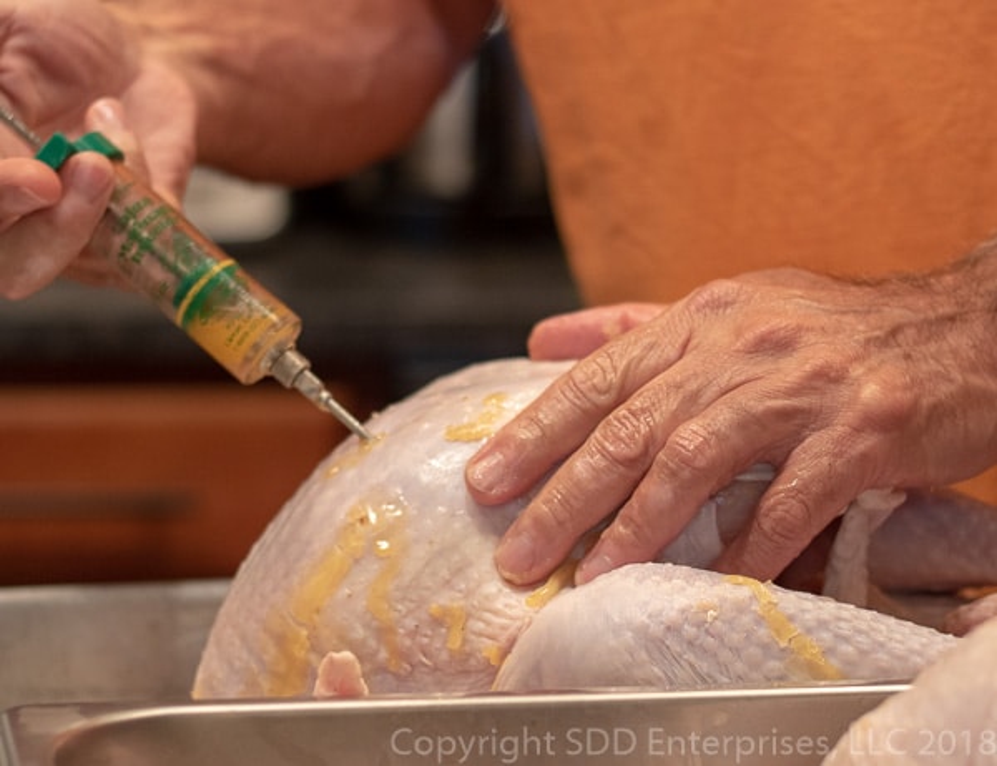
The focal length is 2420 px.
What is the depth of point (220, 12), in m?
1.21
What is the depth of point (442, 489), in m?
0.88
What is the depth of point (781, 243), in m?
1.13
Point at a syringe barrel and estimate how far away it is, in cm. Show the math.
Pixel: (193, 281)
Edge pixels: (110, 203), (275, 358)
Size in the image = √((275 - 110)² + (358 - 203)²) = 226 px
Physical size ≈ 8.5 cm
Depth = focal length · physical size / size in the image = 2420 · 8.5 / 226 = 91.0 cm
